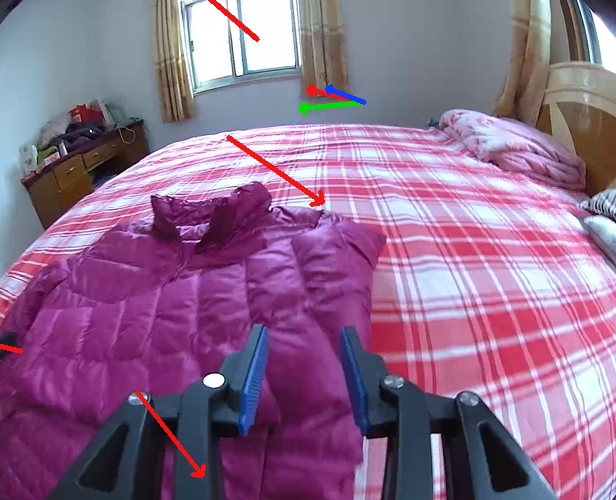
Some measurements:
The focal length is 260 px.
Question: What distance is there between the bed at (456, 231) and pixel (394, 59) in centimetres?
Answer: About 167.8cm

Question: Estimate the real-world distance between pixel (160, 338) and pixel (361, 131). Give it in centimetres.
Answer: About 90.7cm

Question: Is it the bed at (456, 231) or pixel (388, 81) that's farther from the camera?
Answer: Pixel (388, 81)

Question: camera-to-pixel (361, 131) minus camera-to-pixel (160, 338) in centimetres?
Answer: About 68.4cm

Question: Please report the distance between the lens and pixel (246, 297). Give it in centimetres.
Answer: About 21.1cm

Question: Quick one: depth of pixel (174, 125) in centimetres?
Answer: About 177.8cm

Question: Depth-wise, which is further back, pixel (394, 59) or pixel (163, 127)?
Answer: Pixel (163, 127)

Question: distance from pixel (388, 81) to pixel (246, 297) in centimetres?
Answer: About 180.8cm

